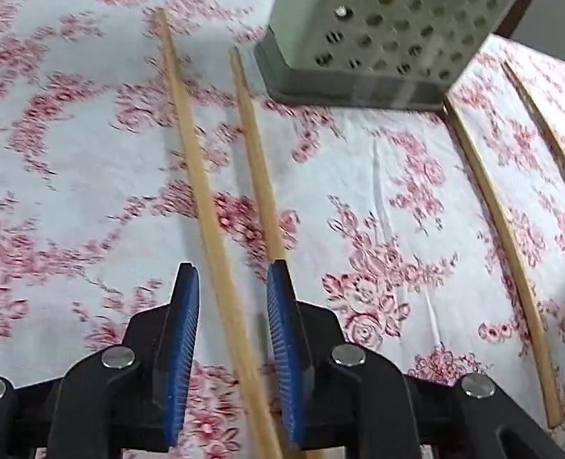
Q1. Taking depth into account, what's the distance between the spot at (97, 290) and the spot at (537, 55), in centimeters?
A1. approx. 52.9 cm

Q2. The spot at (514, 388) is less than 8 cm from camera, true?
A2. no

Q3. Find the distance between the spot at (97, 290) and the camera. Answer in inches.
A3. approx. 5.3 in

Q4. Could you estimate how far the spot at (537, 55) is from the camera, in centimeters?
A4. approx. 42.5 cm

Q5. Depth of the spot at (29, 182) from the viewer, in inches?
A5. approx. 5.7 in

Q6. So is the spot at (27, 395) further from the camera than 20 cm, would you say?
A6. no

